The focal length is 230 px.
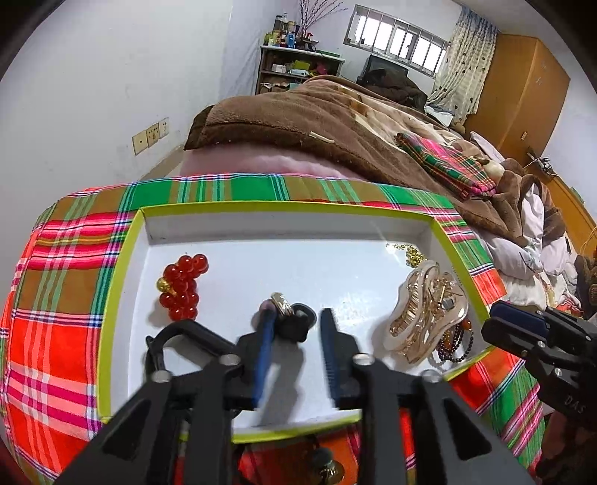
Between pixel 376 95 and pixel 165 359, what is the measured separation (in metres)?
1.758

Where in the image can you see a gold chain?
[412,256]

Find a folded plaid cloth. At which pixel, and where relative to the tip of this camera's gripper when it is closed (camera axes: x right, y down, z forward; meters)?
(444, 164), offset (0.412, -0.287, 0.365)

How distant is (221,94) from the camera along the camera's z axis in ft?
3.990

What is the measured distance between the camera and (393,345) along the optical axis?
129 mm

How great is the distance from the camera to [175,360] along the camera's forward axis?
0.376 ft

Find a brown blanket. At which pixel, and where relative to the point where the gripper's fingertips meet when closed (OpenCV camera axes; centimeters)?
[317,116], offset (4.3, -29.6, 23.9)

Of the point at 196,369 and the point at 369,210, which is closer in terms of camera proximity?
the point at 196,369

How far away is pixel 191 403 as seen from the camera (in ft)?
0.205

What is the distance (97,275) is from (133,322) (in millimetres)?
60

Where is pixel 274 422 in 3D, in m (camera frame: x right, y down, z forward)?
(-0.011, 0.094, 0.106)

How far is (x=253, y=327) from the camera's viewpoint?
0.464ft

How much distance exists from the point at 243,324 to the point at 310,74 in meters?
2.226

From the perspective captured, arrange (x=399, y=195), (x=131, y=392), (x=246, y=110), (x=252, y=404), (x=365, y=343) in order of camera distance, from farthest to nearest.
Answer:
(x=246, y=110), (x=399, y=195), (x=365, y=343), (x=131, y=392), (x=252, y=404)

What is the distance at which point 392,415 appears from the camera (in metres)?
0.050

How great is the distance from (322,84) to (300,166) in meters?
0.746

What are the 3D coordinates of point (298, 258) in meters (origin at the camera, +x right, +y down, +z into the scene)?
(0.003, 0.001, 0.183)

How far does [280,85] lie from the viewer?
167.6cm

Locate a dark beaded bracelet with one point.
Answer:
(453, 345)

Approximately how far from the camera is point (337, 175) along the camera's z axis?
31.9cm

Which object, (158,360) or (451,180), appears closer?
(158,360)
